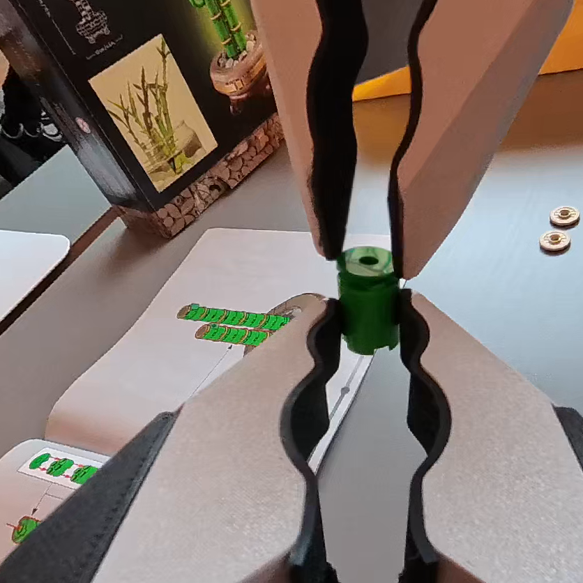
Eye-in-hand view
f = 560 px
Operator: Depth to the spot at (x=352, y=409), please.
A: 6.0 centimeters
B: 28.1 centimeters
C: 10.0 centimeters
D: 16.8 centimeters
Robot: B: 28.1 centimeters
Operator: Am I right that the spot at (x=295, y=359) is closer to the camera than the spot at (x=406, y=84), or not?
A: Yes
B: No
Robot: A: Yes
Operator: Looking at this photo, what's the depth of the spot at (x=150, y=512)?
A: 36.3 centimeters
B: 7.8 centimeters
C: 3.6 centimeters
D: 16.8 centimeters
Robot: B: 7.8 centimeters
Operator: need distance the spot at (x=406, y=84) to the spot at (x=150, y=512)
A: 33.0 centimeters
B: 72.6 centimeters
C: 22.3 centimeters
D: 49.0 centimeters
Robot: D: 49.0 centimeters
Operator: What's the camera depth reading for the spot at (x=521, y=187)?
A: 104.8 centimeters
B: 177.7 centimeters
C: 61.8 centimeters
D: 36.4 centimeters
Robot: D: 36.4 centimeters
